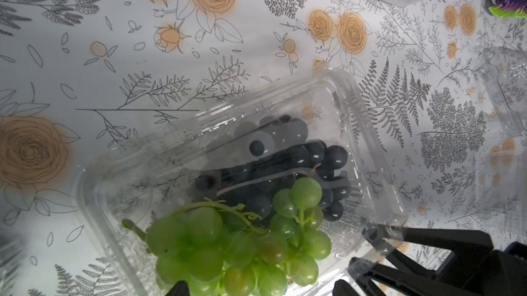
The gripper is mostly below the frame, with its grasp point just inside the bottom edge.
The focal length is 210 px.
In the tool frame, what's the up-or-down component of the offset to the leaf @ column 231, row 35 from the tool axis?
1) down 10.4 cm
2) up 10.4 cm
2
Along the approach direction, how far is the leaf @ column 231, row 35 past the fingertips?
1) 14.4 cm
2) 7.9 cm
1
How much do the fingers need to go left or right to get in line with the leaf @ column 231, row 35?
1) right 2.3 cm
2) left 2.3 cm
2
